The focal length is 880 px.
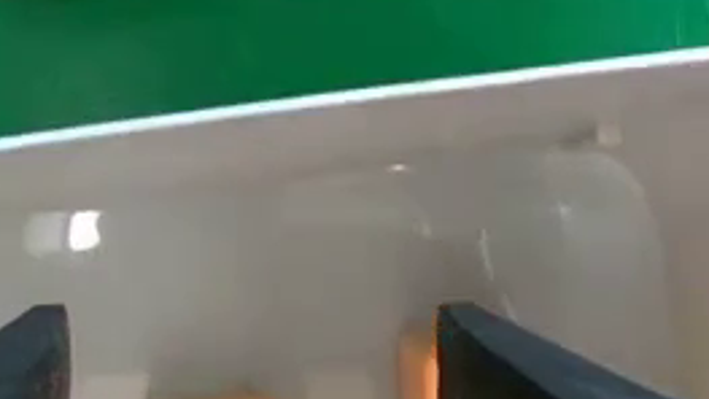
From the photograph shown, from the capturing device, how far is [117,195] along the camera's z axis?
18.6 cm

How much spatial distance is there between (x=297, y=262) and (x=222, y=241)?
1.8 cm

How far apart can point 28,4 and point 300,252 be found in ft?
0.28

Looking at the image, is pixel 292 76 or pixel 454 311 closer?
pixel 454 311

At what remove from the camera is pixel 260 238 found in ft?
0.65

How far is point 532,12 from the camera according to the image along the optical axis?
20.9cm

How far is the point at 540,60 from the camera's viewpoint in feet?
0.69

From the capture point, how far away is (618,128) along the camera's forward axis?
0.19 meters

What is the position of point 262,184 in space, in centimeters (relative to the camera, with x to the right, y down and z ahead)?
(-2.1, -0.3, 19.5)

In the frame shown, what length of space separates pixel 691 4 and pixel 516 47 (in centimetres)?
4.0

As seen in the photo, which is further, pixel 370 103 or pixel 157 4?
pixel 157 4

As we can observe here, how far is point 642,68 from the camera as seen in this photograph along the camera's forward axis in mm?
130

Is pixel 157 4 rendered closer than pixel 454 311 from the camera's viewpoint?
No

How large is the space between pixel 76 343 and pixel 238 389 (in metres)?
0.04

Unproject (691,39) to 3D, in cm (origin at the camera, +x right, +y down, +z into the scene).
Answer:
(7.4, -3.6, 21.4)

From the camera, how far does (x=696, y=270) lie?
0.20 metres

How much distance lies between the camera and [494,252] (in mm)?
204

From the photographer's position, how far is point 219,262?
195mm

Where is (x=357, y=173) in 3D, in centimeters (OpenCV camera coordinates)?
(0.0, -0.6, 19.9)

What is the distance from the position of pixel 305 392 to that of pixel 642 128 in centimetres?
8.9

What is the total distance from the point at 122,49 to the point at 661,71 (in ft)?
0.38
